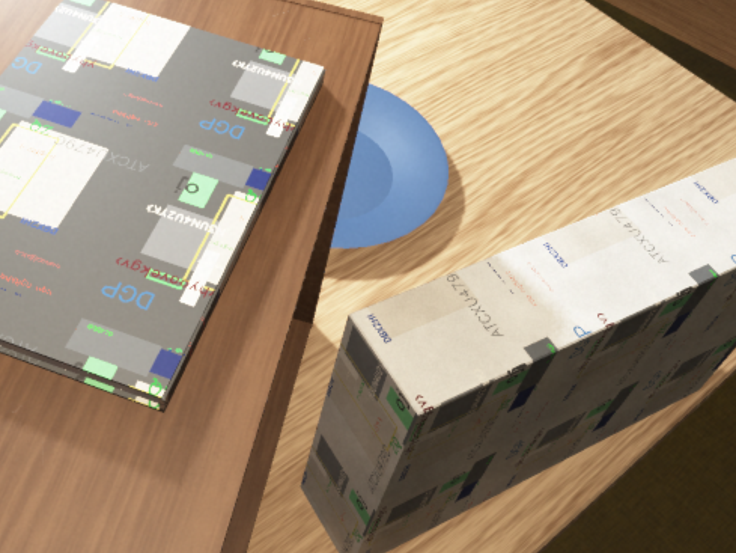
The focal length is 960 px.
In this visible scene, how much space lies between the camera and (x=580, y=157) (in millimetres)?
803

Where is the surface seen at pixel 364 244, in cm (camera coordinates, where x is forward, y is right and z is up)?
(67.9, -0.2, 2.2)

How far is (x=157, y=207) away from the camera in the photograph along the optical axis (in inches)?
13.79

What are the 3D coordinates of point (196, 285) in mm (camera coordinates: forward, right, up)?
(332, -60, -3)

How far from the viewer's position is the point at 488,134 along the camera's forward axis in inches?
31.54

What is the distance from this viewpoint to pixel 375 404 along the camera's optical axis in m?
0.447

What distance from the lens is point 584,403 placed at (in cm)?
54.4

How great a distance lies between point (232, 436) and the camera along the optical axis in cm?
31.0

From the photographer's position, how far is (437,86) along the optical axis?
82.8 centimetres

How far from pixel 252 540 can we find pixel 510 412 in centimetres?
17.7

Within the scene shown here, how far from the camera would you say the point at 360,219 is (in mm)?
712

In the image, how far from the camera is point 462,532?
58.3cm

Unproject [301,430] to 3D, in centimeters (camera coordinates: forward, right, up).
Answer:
(60.4, -4.2, -9.6)
